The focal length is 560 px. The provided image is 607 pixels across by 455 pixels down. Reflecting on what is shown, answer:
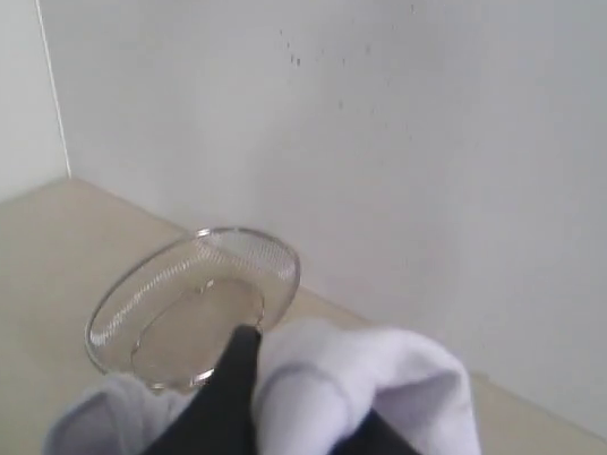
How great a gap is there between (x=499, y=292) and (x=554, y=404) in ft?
0.47

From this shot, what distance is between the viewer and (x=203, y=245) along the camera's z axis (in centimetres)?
87.4

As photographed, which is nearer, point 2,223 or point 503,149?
point 503,149

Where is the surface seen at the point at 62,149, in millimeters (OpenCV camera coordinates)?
(-469, -151, 1074)

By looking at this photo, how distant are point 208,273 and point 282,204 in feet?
0.55

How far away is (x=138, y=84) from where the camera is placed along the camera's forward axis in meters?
0.86

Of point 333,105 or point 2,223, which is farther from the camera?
point 2,223

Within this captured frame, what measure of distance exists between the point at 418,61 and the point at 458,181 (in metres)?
0.13

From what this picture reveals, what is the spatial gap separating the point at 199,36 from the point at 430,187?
368 mm

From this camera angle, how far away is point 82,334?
2.387 ft

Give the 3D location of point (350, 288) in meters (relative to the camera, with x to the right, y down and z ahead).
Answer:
(0.064, 0.082, 0.762)

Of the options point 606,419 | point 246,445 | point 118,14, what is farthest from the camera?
point 118,14

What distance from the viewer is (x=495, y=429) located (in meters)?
0.63

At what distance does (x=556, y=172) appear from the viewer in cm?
53.1

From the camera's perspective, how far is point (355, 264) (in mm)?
738

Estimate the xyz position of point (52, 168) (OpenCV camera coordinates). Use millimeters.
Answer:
(-488, -116, 1071)

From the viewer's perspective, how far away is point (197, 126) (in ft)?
2.68

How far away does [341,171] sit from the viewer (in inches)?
27.05

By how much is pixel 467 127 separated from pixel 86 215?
70.0cm

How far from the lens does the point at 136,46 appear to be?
825 millimetres

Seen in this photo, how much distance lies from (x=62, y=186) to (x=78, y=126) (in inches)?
5.23

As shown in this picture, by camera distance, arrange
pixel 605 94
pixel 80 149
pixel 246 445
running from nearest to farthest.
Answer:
pixel 246 445
pixel 605 94
pixel 80 149

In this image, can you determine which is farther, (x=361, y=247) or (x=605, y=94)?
(x=361, y=247)
